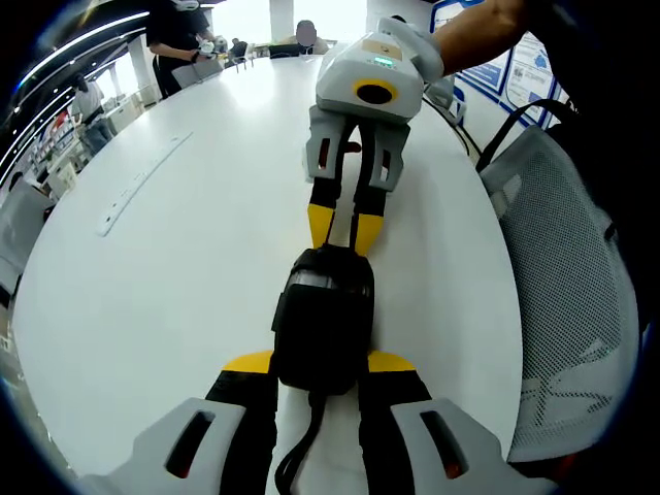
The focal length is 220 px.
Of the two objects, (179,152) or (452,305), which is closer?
(452,305)

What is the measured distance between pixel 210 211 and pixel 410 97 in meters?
0.23

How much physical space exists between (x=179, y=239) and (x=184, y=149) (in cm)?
24.3

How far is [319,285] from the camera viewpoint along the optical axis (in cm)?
8.9

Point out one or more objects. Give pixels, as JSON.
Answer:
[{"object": "black cord", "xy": [298, 454]}, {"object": "grey mesh chair", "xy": [576, 298]}]

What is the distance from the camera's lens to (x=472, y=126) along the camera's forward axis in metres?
1.93

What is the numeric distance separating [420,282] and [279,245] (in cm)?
14.0

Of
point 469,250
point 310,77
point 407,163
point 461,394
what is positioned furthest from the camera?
point 310,77

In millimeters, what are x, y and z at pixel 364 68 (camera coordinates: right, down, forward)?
(22, -102, 88)

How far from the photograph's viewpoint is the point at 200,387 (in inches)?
5.19

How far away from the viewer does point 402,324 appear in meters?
0.17

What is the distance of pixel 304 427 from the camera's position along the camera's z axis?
121mm

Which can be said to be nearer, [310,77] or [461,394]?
[461,394]

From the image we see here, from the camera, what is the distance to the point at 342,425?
0.12m

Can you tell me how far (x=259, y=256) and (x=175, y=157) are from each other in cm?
30.0

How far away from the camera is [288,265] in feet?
0.65

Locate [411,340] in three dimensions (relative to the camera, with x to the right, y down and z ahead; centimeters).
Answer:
(7.4, 7.6, 16.4)

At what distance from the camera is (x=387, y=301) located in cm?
18.3
